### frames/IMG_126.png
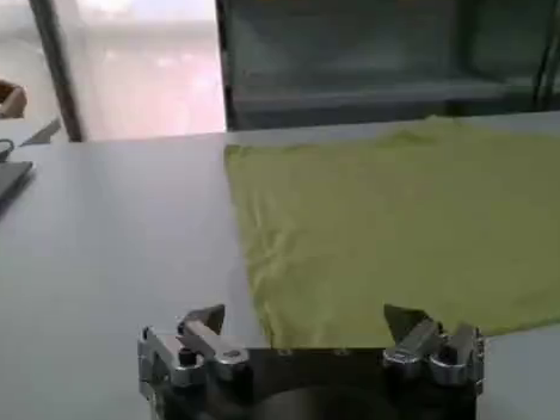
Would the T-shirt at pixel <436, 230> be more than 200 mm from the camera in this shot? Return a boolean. True
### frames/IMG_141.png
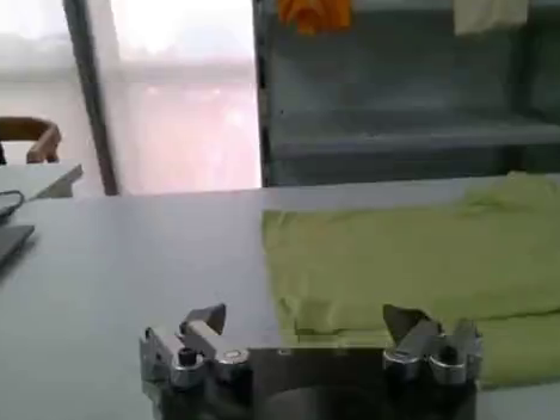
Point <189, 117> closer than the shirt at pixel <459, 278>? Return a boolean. False
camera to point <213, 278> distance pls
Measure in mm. 368 mm.
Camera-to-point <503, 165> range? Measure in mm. 1517 mm.
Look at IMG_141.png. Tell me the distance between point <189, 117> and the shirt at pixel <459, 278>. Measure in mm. 1470 mm.
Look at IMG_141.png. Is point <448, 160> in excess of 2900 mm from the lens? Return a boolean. False
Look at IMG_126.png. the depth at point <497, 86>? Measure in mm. 1291 mm.
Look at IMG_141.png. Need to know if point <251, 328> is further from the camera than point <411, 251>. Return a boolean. False
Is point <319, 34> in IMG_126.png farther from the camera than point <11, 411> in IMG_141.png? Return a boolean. True
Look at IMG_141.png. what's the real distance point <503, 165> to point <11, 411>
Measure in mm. 1669 mm.
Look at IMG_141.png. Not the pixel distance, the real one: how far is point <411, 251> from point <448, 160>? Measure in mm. 1241 mm.
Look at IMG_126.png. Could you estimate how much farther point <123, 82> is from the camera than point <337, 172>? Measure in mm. 1174 mm.
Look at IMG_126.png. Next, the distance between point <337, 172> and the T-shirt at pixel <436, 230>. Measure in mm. 170 mm.
